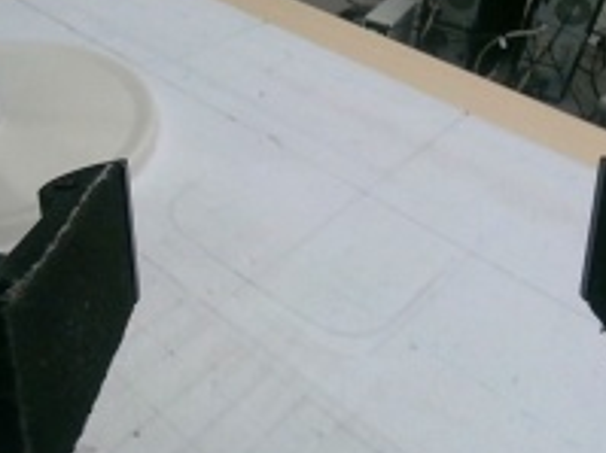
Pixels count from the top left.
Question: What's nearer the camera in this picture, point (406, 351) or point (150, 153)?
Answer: Point (406, 351).

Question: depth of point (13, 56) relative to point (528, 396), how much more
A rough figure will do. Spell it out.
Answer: Sixteen centimetres.

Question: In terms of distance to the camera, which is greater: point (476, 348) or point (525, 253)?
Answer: Point (525, 253).

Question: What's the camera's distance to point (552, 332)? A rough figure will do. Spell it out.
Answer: Thirty-three centimetres.

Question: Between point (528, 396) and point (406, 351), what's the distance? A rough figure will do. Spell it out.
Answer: Six centimetres.

